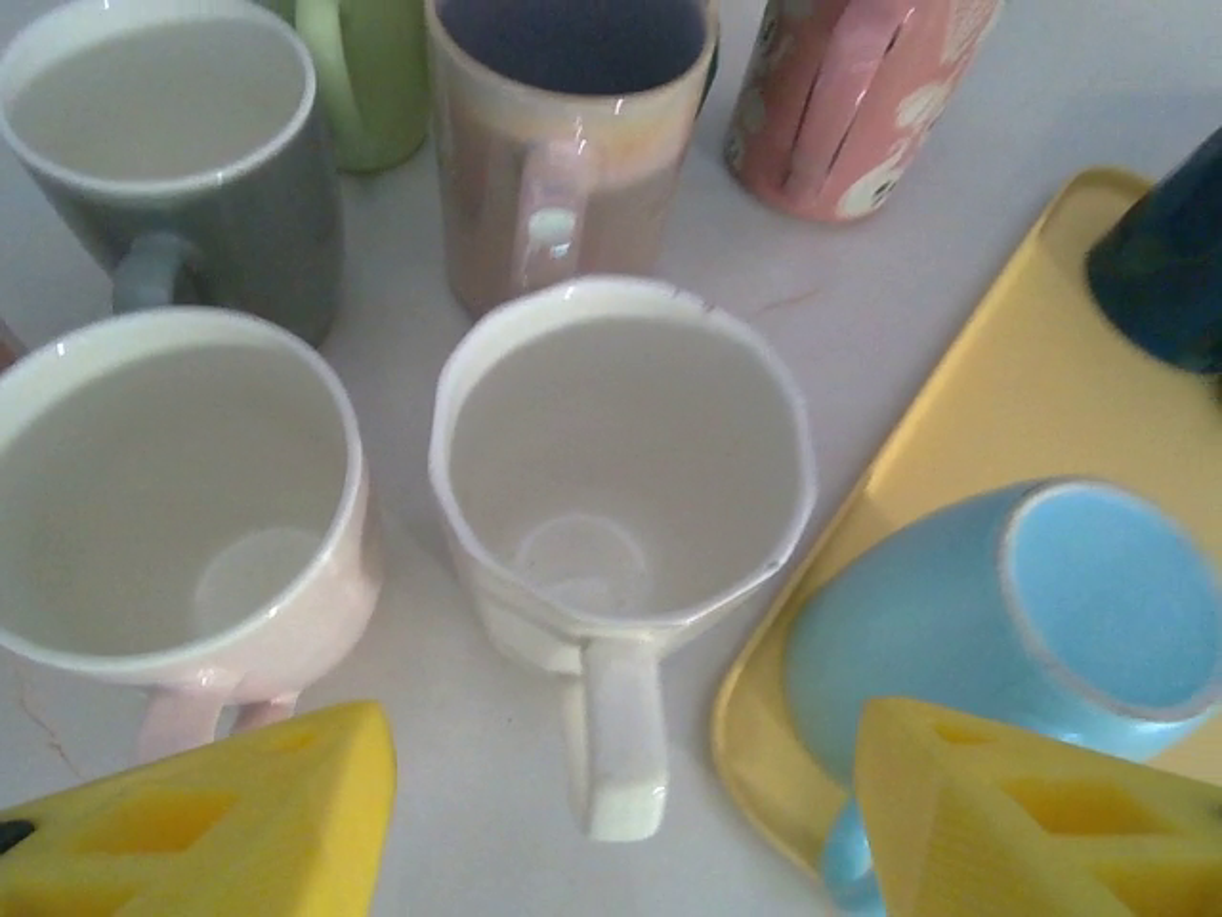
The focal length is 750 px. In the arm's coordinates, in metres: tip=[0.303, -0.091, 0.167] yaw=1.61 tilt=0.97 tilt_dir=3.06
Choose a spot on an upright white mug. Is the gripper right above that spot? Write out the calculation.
Upright white mug: at (611, 459)
Spot straight below the gripper: (579, 784)
Error right in the picture ≈ 0.015 m
Error up in the picture ≈ 0.098 m
Picture right, in the arm's axes = (cos(yaw), sin(yaw)) = (cos(1.61), sin(1.61)) = (-0.039, 0.999)
Picture up, in the arm's axes = (-sin(yaw), cos(yaw)) = (-0.999, -0.039)
Move = error right × picture right + error up × picture up = 0.015 × (-0.039, 0.999) + 0.098 × (-0.999, -0.039) = (-0.098, 0.011) m
New position = tip + move = (0.303, -0.091) + (-0.098, 0.011) = (0.205, -0.080) m
Distance to move = √((-0.098)² + 0.011²) = 0.099 m
Lined up (within 0.02 m)? 0.099 ≥ 0.02, so no
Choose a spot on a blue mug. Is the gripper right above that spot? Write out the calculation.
Blue mug: at (1012, 631)
Spot straight below the gripper: (579, 784)
Error right in the picture ≈ 0.093 m
Error up in the picture ≈ 0.030 m
Picture right, in the arm's axes = (cos(yaw), sin(yaw)) = (cos(1.61), sin(1.61)) = (-0.039, 0.999)
Picture up, in the arm's axes = (-sin(yaw), cos(yaw)) = (-0.999, -0.039)
Move = error right × picture right + error up × picture up = 0.093 × (-0.039, 0.999) + 0.030 × (-0.999, -0.039) = (-0.034, 0.092) m
New position = tip + move = (0.303, -0.091) + (-0.034, 0.092) = (0.269, 0.001) m
Distance to move = √((-0.034)² + 0.092²) = 0.098 m
Lined up (within 0.02 m)? 0.098 ≥ 0.02, so no
